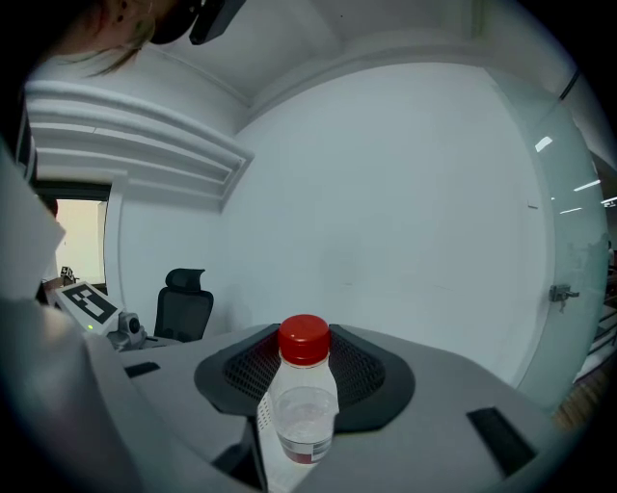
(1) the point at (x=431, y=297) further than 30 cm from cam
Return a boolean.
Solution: True
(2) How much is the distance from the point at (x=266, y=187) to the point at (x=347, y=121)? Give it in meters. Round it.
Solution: 0.69 m.
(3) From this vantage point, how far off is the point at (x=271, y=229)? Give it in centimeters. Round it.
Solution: 97 cm.
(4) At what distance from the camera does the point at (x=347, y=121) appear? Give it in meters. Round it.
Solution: 0.68 m.
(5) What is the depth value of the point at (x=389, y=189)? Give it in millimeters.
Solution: 600 mm.
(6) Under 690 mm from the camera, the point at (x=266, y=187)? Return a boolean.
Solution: False
